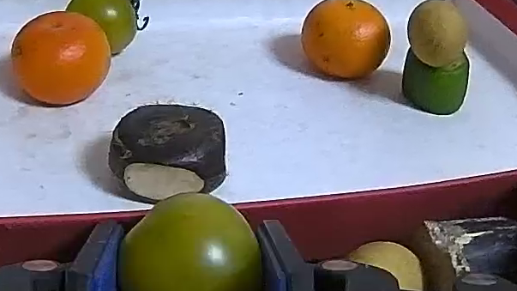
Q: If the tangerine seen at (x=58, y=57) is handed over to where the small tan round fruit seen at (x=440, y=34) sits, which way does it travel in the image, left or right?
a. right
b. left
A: a
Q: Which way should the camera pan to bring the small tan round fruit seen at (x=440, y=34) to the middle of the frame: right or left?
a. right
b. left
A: a
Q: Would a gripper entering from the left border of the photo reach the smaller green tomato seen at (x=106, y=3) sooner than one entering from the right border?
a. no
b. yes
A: b
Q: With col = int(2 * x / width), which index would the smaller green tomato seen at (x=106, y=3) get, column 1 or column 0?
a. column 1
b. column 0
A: b
